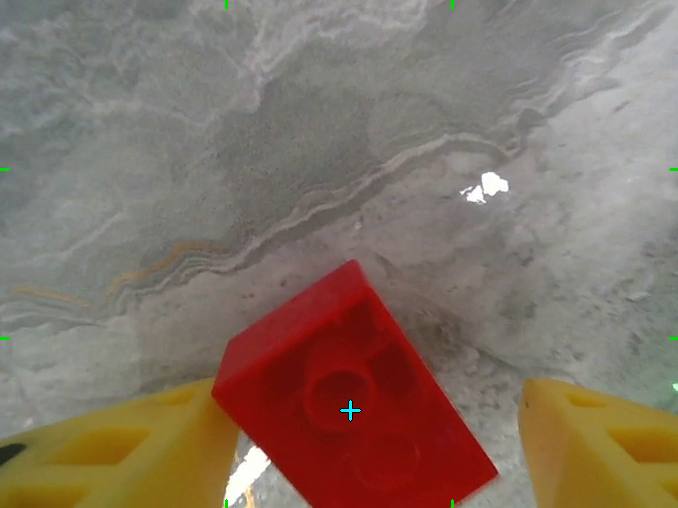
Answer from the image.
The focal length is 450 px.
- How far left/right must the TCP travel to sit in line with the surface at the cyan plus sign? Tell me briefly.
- For the surface at the cyan plus sign: 0.2in left.
